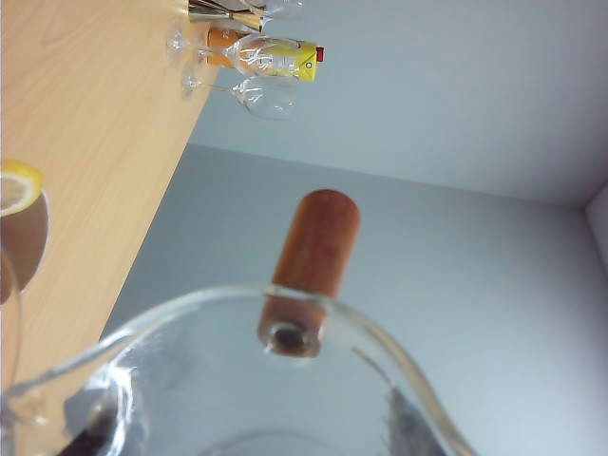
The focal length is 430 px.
(1) Okay, the point at (582,442) versus the point at (334,246): which one's closer to the camera?
Solution: The point at (334,246).
(2) From where this photo was taken, how far away is the point at (235,218)?
Solution: 2.09 meters.
(3) the depth at the point at (501,302)?
Solution: 1.89 meters.
(4) From where this photo was taken, how far away is the point at (462,192)?
Solution: 2.31 meters.
(5) What is the distance between the camera and the point at (131,274)?
Solution: 1.86 meters.
